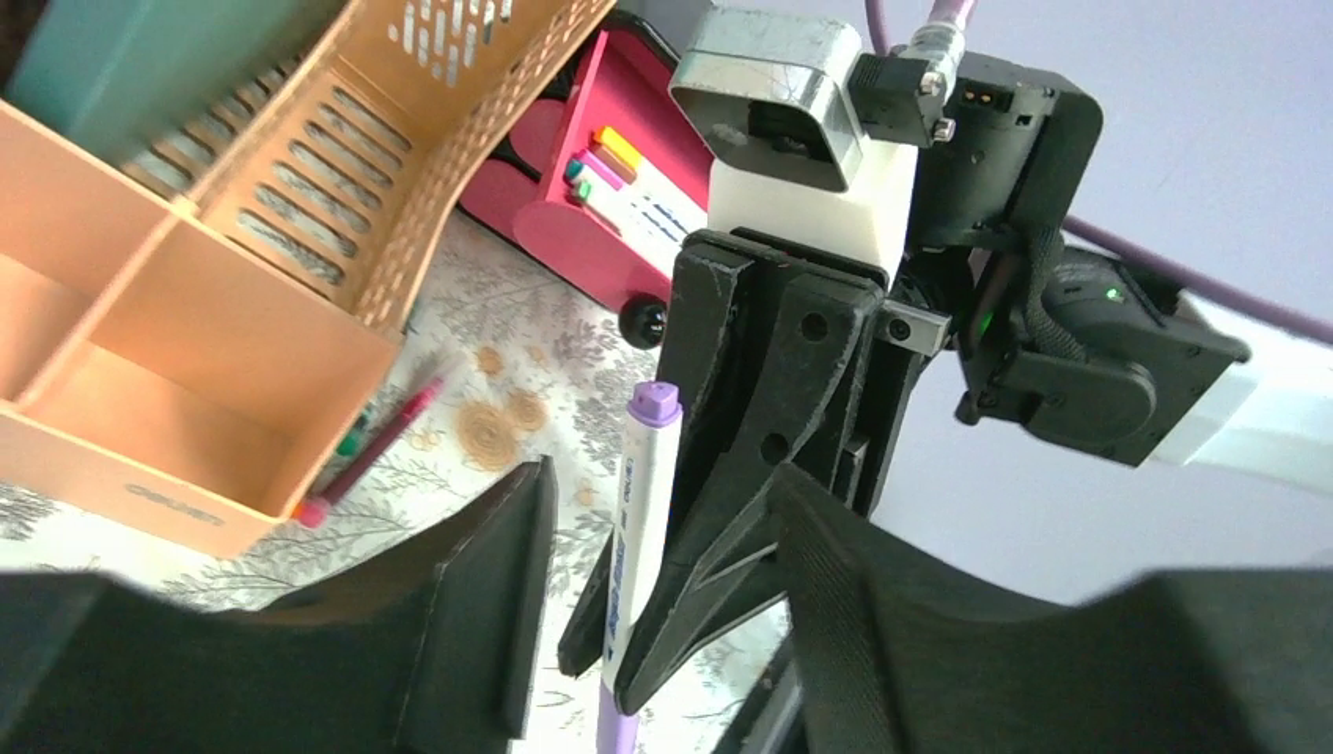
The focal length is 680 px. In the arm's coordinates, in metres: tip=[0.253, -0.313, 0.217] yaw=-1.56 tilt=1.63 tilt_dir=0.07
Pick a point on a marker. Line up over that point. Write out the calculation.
Marker: pixel (649, 448)
Spot straight below the gripper: (252, 700)
Offset right in the picture ≈ 0.000 m
Offset up in the picture ≈ 0.008 m
Picture right, in the arm's axes = (cos(yaw), sin(yaw)) = (cos(-1.56), sin(-1.56)) = (0.011, -1.000)
Picture up, in the arm's axes = (-sin(yaw), cos(yaw)) = (1.000, 0.011)
Move = offset right · picture right + offset up · picture up = 0.000 · (0.011, -1.000) + 0.008 · (1.000, 0.011) = (0.008, 0.000) m
Target = tip + move = (0.253, -0.313) + (0.008, 0.000) = (0.261, -0.313) m
Length of the move = √(0.008² + 0.000²) = 0.008 m
Lined up already (within 0.02 m)? 0.008 < 0.02, so yes
